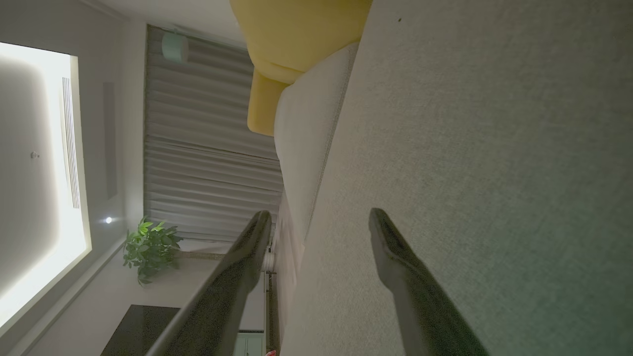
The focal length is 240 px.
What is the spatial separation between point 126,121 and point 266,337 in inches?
130.36

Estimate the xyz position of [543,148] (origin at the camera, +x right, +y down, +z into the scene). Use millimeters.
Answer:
(97, -21, 101)

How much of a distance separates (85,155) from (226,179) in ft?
5.473

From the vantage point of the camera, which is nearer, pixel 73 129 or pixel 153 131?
pixel 73 129

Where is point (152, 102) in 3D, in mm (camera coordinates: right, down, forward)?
(-2233, -1298, 3259)

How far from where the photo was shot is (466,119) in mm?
140

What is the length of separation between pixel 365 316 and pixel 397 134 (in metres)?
0.156

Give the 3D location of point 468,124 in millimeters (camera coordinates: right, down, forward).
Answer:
(87, -42, 138)

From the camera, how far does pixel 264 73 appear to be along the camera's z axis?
2.206 meters

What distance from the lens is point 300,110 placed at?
851 mm

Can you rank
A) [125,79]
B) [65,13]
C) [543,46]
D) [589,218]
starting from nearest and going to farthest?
1. [589,218]
2. [543,46]
3. [65,13]
4. [125,79]

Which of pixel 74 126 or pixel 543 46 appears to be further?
pixel 74 126

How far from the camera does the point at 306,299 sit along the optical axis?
14.38 inches

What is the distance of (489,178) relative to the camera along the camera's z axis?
12.2 centimetres

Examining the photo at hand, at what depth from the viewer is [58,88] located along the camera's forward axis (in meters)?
2.268

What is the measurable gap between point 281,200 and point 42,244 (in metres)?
2.793

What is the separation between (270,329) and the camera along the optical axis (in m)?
2.913

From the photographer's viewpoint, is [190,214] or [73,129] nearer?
[73,129]

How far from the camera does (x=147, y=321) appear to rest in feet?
8.161

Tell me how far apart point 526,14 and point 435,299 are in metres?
0.147

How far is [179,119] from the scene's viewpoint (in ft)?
11.113

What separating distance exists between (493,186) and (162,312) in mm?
3271

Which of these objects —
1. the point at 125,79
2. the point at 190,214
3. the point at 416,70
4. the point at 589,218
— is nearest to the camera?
the point at 589,218
